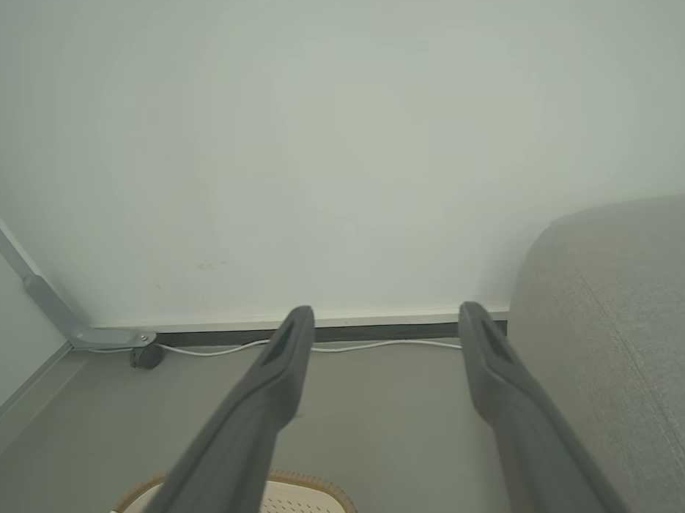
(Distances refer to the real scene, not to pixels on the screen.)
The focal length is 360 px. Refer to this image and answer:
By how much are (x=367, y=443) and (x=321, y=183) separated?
0.44m

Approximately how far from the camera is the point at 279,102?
1.805ft

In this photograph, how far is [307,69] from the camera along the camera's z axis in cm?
51.8

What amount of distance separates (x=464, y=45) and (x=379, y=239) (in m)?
0.32

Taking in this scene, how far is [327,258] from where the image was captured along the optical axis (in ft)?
2.26

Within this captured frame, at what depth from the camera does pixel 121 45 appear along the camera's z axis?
547mm

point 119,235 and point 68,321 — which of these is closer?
point 119,235

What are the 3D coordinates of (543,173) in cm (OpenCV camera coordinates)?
(30.3, -12.7, 52.8)

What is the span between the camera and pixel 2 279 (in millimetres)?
762

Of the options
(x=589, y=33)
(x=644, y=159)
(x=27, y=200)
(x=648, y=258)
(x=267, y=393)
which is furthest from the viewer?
(x=27, y=200)

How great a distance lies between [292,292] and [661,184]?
2.172 feet

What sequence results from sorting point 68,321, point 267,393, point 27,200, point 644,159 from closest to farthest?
point 267,393, point 644,159, point 27,200, point 68,321

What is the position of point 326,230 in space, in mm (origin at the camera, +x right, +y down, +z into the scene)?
(-30, -47, 656)

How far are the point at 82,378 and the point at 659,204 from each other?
1134 mm

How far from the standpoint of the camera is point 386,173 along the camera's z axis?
0.58 meters

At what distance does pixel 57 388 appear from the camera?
844 millimetres

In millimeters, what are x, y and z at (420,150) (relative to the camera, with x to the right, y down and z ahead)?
(117, -160, 547)

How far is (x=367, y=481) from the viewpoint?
521mm

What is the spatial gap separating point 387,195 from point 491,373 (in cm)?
53.8

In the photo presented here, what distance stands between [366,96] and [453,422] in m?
0.53

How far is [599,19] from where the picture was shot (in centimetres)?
41.4

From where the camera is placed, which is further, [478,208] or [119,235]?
[119,235]

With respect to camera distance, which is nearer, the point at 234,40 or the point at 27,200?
the point at 234,40
